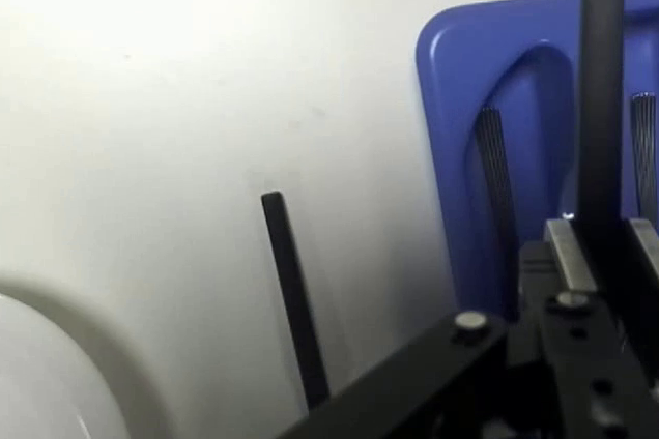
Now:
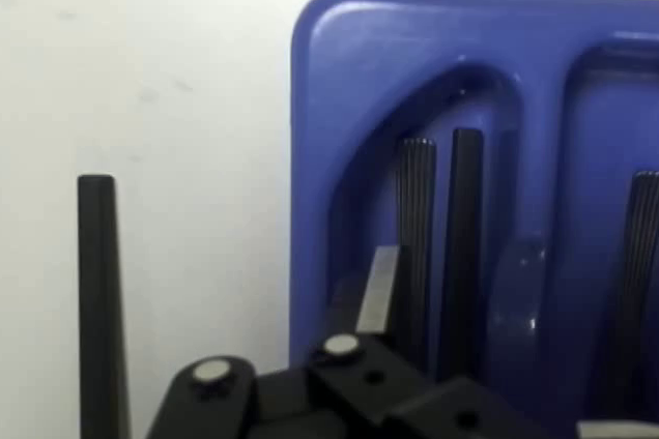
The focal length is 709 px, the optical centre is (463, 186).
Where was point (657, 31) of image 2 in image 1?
[644, 2]
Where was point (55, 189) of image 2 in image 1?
[238, 211]
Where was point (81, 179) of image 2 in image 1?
[262, 198]
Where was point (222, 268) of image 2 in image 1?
[369, 235]
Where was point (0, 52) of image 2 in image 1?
[176, 117]
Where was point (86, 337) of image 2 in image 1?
[288, 309]
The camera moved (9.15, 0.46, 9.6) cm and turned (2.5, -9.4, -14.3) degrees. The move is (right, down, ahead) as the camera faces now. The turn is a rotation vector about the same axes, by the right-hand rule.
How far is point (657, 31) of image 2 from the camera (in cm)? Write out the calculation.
In image 1: (644, 2)
Lens distortion: small
With the camera's turn undone = (644, 2) rotated by (-2.5, 9.4, 14.3) degrees = (810, 92)
Disparity in x = 810 − 657 = 153 px
Pixels from centre = 810 − 463 = 347 px
Depth = (focal length × move right − pixels from centre × move ahead) / disparity = (709 × 9.15 − 347 × 9.6) / 153 = (6487.35 − 3331.2) / 153 = 3156.15 / 153 = 20.6 cm
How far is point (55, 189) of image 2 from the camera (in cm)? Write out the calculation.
In image 1: (238, 211)
Lens distortion: small
With the camera's turn undone = (238, 211) rotated by (-2.5, 9.4, 14.3) degrees = (356, 200)
Disparity in x = 356 − 55 = 301 px
Pixels from centre = 356 − 463 = -107 px
Depth = (focal length × move right − pixels from centre × move ahead) / disparity = (709 × 9.15 − (-107) × 9.6) / 301 = (6487.35 − (-1027.2)) / 301 = 7514.55 / 301 = 25.0 cm
